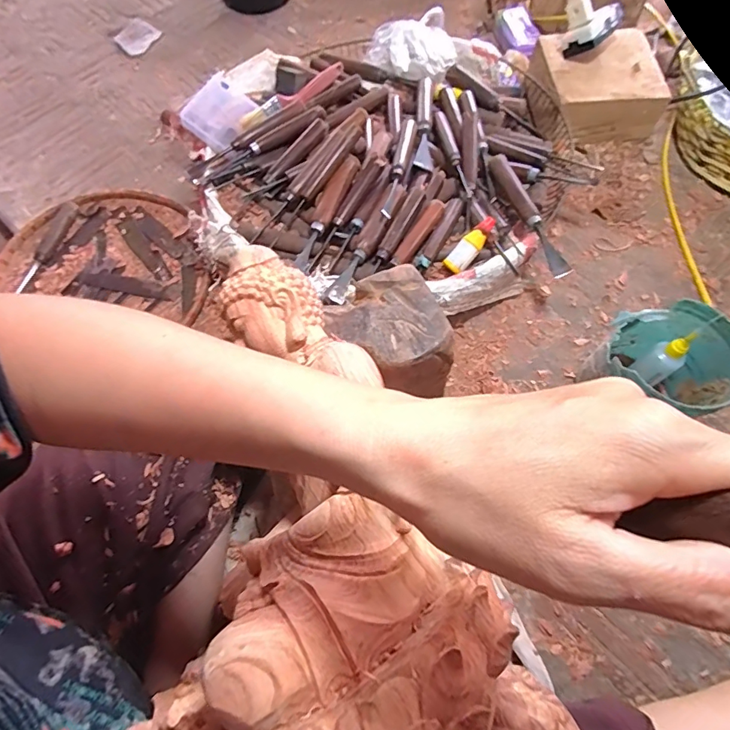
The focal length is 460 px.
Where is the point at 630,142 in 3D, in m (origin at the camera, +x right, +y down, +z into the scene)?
(0.379, -0.317, 0.650)

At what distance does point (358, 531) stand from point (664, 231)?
580 mm

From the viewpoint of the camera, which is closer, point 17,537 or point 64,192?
point 17,537

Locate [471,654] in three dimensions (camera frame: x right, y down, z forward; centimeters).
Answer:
(5.2, 14.1, 22.2)

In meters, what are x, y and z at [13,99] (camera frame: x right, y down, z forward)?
(-0.625, -0.473, 0.812)

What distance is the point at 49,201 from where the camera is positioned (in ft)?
2.283

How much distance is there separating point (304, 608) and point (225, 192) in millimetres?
531

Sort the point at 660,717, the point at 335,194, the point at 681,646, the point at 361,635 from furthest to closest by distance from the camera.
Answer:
the point at 335,194 > the point at 681,646 > the point at 660,717 > the point at 361,635

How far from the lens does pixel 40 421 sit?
0.657ft

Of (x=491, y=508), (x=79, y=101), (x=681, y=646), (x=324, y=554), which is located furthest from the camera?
(x=79, y=101)

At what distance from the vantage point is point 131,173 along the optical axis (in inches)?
28.03

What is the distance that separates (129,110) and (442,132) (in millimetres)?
543

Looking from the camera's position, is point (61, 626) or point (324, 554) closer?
point (324, 554)

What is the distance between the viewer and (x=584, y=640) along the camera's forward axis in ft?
1.368

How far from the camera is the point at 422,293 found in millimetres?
390

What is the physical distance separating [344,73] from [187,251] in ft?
1.117

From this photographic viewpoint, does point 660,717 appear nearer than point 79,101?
Yes

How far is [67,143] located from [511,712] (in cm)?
93.6

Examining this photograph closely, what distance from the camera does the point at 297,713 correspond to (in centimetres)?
19.6

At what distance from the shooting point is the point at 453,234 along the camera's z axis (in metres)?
0.570

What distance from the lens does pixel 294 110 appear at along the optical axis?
614 mm

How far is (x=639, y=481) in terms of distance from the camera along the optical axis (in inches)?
4.58

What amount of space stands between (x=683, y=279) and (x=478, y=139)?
0.309m
